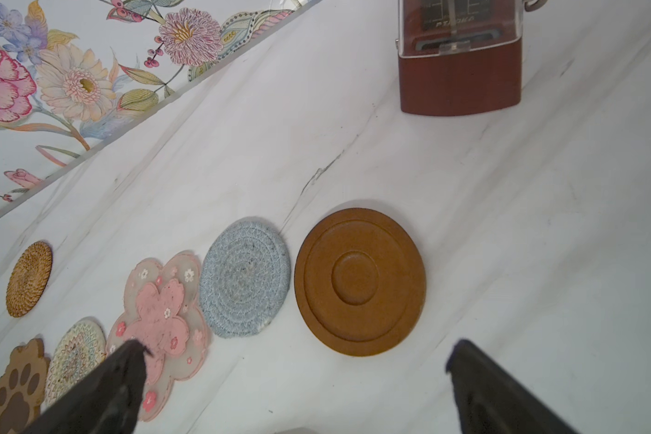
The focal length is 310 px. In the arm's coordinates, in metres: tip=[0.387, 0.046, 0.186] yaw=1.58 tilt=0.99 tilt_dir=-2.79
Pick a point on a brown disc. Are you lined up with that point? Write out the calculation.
Brown disc: pixel (359, 282)
Going straight down, the gripper lands at: (391, 344)
Gap right in the picture ≈ -0.021 m
Gap up in the picture ≈ 0.043 m
Picture right, in the arm's axes = (cos(yaw), sin(yaw)) = (cos(1.58), sin(1.58)) = (-0.009, 1.000)
Picture up, in the arm's axes = (-sin(yaw), cos(yaw)) = (-1.000, -0.009)
Move = gap right × picture right + gap up × picture up = -0.021 × (-0.009, 1.000) + 0.043 × (-1.000, -0.009) = (-0.043, -0.021) m
New position = tip + move = (0.387, 0.046) + (-0.043, -0.021) = (0.344, 0.025) m
Distance to move = √((-0.043)² + (-0.021)²) = 0.048 m
Lined up (within 0.02 m)? 0.048 ≥ 0.02, so no
